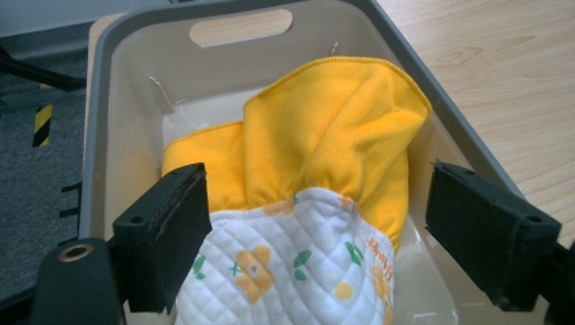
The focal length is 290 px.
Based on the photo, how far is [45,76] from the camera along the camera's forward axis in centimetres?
101.2

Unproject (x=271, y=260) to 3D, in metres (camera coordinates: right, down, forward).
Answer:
(-0.008, 0.052, 0.154)

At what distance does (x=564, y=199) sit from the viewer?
229 mm

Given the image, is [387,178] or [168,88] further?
[168,88]

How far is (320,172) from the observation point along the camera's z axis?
136mm

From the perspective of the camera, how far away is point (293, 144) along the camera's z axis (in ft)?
0.523

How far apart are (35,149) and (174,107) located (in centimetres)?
100.8

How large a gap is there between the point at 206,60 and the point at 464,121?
199mm

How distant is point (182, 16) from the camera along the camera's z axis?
0.711ft

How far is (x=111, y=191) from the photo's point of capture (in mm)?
151

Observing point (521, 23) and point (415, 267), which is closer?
point (415, 267)

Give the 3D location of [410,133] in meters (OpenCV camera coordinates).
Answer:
(0.066, -0.015, 0.155)

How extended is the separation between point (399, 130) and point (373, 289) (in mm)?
79

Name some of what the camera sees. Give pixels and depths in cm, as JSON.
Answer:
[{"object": "quilted cloth", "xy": [292, 270], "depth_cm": 13.9}, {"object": "yellow cloth", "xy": [332, 127], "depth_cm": 13.9}, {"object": "basket", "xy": [102, 107], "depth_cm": 16.5}]

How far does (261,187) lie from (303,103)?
56 millimetres

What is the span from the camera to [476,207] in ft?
0.248

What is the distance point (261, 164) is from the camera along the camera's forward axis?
18.1 cm
